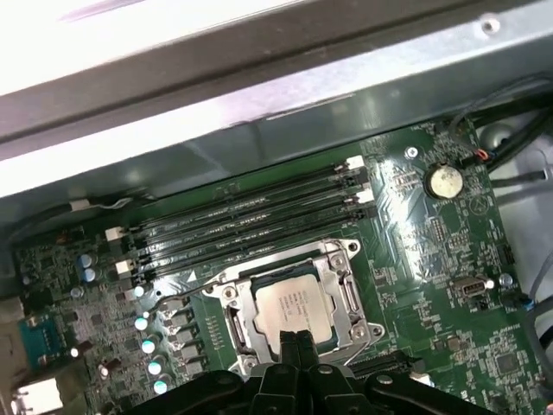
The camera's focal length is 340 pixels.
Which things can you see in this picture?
A green motherboard with a processor in its socket, memory slots, a coin battery, capacitors, cables, a metal case and a black gripper.
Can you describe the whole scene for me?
The camera looks down into an open metal computer case holding a green circuit board. A processor sits in a metal socket frame beside a row of long dark memory slots, with a round battery and some cables off to the right. A black gripper reaches in from the bottom edge, in front of the processor.
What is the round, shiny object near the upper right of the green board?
A coin cell battery
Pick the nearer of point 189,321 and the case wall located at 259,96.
The case wall located at 259,96, I think.
